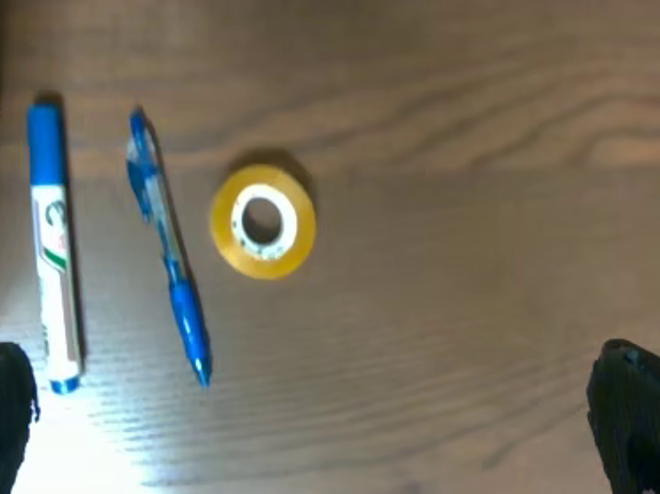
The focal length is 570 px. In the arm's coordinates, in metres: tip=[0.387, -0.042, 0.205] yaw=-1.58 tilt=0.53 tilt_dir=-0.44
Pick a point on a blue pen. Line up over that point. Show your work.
Blue pen: pixel (145, 173)
Where the gripper would land: (212, 265)
Error right in the image ≈ -0.035 m
Error up in the image ≈ 0.048 m
Image right, in the arm's axes = (cos(yaw), sin(yaw)) = (cos(-1.58), sin(-1.58)) = (-0.009, -1.000)
Image up, in the arm's axes = (-sin(yaw), cos(yaw)) = (1.000, -0.009)
Move = error right × image right + error up × image up = -0.035 × (-0.009, -1.000) + 0.048 × (1.000, -0.009) = (0.048, 0.035) m
Goal = tip + move = (0.387, -0.042) + (0.048, 0.035) = (0.435, -0.007) m
Distance to move = √(0.048² + 0.035²) = 0.059 m
Already lined up (within 0.02 m)? 0.059 ≥ 0.02, so no
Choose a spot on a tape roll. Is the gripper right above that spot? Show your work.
Tape roll: pixel (263, 260)
Where the gripper would land: (212, 265)
Error right in the image ≈ 0.024 m
Error up in the image ≈ 0.004 m
Image right, in the arm's axes = (cos(yaw), sin(yaw)) = (cos(-1.58), sin(-1.58)) = (-0.009, -1.000)
Image up, in the arm's axes = (-sin(yaw), cos(yaw)) = (1.000, -0.009)
Move = error right × image right + error up × image up = 0.024 × (-0.009, -1.000) + 0.004 × (1.000, -0.009) = (0.004, -0.024) m
Goal = tip + move = (0.387, -0.042) + (0.004, -0.024) = (0.391, -0.066) m
Distance to move = √(0.004² + (-0.024)²) = 0.024 m
Lined up (within 0.02 m)? 0.024 ≥ 0.02, so no
